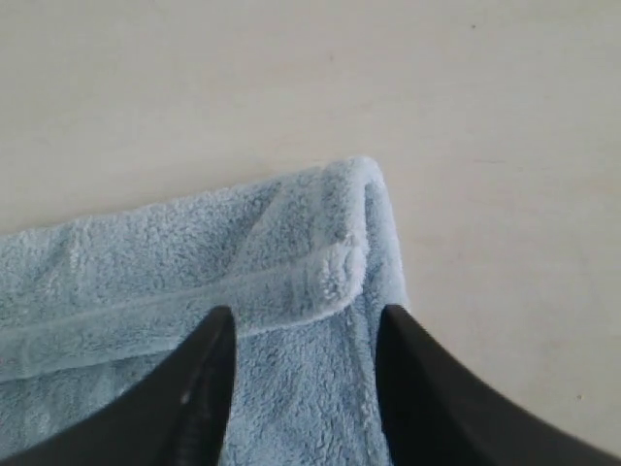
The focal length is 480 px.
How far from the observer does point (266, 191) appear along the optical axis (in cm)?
19.0

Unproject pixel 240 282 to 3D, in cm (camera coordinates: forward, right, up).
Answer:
(18.4, -2.7, -2.7)

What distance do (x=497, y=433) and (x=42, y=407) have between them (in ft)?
0.663

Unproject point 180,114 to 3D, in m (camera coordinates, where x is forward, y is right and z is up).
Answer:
(0.221, -0.059, 0.045)

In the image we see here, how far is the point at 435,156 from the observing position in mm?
193

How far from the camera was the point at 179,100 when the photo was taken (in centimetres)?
22.3

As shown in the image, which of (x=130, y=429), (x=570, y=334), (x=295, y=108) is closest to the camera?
(x=130, y=429)

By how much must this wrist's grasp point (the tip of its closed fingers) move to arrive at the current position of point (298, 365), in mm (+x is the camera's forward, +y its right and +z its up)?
(65, -4, -27)

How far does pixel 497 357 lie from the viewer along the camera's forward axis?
17.4cm

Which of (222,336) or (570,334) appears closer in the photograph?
(222,336)

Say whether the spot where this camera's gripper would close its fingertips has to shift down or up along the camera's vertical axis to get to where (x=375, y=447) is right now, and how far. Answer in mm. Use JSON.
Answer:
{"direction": "down", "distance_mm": 51}

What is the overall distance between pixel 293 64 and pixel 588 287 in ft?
0.484

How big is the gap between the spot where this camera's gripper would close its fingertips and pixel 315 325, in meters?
0.067

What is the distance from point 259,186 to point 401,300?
2.80 inches

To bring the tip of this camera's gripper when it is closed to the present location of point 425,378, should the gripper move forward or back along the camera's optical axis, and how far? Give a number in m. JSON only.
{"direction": "back", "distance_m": 0.036}

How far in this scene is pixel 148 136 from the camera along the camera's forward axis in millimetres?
222

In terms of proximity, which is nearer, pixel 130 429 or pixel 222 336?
pixel 130 429

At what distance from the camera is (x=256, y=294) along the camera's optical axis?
0.181m

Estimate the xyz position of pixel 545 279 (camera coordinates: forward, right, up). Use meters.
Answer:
(0.175, 0.086, -0.024)

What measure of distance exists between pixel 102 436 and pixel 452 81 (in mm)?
180

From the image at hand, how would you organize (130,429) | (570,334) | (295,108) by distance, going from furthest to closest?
(295,108), (570,334), (130,429)

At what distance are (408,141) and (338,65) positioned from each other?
47mm

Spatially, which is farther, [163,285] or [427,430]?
[163,285]

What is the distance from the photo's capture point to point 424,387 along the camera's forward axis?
0.267 feet

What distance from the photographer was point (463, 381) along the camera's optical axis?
0.083 meters

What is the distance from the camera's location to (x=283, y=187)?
188 mm

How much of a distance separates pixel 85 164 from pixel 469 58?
17.8 cm
